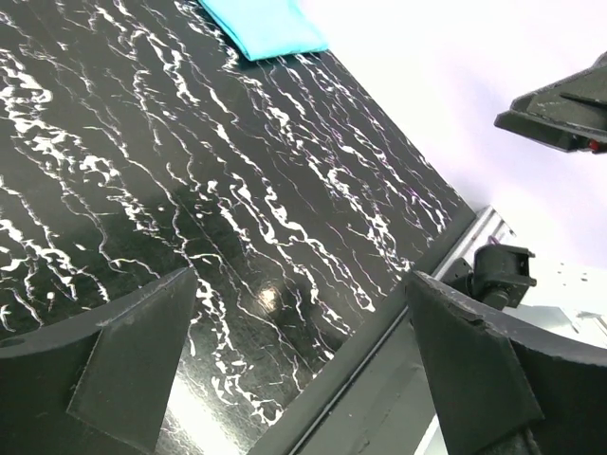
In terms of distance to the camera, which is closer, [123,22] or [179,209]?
[179,209]

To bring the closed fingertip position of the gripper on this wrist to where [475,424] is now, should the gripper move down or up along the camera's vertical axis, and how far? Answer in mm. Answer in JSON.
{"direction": "down", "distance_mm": 29}

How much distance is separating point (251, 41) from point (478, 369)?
2.320 feet

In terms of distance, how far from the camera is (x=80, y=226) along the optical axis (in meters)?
0.417

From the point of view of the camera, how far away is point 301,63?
2.447ft

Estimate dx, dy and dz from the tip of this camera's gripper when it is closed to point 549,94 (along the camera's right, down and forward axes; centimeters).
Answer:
(19.7, -12.8, 14.2)

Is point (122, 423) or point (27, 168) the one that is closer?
point (122, 423)

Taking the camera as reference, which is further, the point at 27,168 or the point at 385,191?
the point at 385,191

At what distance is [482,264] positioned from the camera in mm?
532

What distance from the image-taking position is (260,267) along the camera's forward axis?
0.498m

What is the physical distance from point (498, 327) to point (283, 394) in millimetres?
394

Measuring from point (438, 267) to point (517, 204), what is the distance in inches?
11.09

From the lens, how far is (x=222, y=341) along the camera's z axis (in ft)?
1.418

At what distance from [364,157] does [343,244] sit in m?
0.205

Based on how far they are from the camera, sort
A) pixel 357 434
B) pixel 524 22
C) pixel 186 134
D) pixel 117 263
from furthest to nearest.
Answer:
1. pixel 524 22
2. pixel 186 134
3. pixel 357 434
4. pixel 117 263

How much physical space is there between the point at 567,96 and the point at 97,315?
34.7 cm

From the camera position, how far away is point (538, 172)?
0.734 meters

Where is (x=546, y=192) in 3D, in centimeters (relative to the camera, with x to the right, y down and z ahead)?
(49.0, -7.7, 74.2)

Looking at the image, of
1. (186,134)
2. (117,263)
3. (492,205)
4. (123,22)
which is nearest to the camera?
(117,263)

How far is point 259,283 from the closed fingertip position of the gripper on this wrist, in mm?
346

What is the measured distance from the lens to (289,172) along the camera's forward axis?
23.54 inches

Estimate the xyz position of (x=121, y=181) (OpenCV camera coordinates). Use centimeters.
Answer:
(-23.1, -6.2, 46.3)

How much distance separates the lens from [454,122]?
782 mm

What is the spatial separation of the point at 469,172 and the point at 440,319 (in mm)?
790

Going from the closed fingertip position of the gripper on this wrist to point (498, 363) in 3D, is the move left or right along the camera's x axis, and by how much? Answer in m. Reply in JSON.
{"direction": "right", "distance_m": 0.045}

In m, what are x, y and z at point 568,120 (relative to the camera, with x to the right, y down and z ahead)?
(0.208, -0.087, 0.289)

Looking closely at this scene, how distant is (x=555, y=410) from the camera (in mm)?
63
